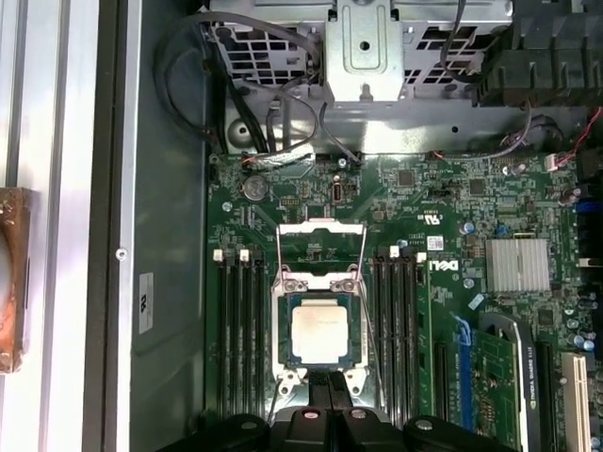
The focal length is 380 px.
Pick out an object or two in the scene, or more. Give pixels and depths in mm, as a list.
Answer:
- finned silver heatsink (515, 264): 292 mm
- cpu cover (320, 224): 253 mm

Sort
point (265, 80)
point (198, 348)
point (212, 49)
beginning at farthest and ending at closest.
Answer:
point (265, 80) → point (198, 348) → point (212, 49)

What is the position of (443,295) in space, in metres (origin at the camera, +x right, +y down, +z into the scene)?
(0.115, 0.052, 0.301)

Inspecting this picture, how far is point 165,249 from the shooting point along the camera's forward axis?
0.22m

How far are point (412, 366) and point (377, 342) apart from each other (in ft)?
0.11

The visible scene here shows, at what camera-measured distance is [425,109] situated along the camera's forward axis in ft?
1.08

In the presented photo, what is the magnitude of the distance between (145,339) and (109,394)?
0.04 m

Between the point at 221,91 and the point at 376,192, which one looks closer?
the point at 376,192

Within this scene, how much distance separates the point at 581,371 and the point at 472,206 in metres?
0.15

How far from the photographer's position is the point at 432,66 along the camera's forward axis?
0.29 metres

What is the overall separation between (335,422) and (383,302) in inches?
7.09

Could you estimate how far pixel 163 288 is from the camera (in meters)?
0.22

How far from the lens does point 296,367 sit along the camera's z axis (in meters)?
0.29

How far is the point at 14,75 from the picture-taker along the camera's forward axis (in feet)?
1.13

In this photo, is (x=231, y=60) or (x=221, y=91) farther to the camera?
(x=221, y=91)

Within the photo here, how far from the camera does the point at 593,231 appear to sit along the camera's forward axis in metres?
0.29

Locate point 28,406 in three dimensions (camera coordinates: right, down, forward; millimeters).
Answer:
(-235, 152, 320)

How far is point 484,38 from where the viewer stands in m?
0.25
